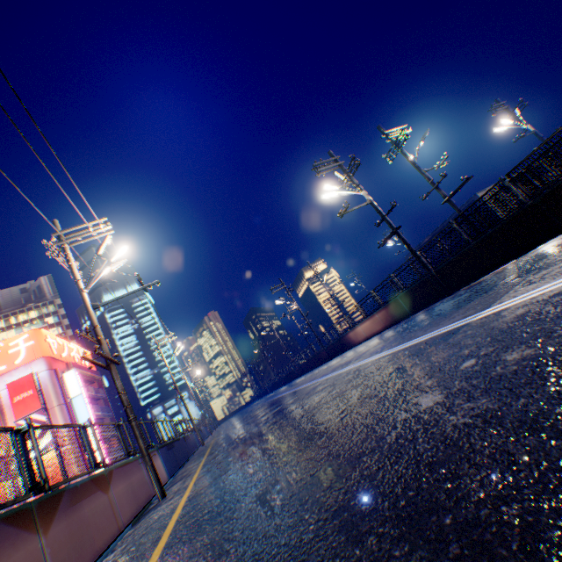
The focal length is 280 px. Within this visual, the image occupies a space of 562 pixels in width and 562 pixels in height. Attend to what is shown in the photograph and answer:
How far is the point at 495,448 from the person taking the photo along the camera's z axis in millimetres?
1473

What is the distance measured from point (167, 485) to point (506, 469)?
465 inches

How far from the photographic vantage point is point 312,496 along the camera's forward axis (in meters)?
2.24

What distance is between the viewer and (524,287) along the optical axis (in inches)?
188

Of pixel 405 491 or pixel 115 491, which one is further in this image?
pixel 115 491

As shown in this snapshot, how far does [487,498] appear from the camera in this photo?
121 cm

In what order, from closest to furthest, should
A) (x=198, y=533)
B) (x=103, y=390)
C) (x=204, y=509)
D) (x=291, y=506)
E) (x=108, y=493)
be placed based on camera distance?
(x=291, y=506) < (x=198, y=533) < (x=204, y=509) < (x=108, y=493) < (x=103, y=390)

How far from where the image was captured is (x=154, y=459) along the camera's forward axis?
10391mm

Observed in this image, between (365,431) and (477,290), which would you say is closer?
(365,431)

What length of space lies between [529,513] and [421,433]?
1.13 meters

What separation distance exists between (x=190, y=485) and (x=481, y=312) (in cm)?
731

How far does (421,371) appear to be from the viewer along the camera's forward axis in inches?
147

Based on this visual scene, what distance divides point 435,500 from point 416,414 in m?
1.23

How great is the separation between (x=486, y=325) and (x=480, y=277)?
953 cm

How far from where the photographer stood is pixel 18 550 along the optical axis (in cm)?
348

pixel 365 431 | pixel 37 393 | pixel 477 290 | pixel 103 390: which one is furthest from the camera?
pixel 103 390

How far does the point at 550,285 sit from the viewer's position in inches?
153

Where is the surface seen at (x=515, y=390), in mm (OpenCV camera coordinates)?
(1575, 736, 1892)

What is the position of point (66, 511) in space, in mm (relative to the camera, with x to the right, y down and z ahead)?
(-3519, 3778, 4605)

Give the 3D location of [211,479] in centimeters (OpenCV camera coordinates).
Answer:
(-141, 401, 567)

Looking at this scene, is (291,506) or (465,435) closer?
(465,435)

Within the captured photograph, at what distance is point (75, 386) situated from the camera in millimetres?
34844

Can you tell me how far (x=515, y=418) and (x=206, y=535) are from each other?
119 inches
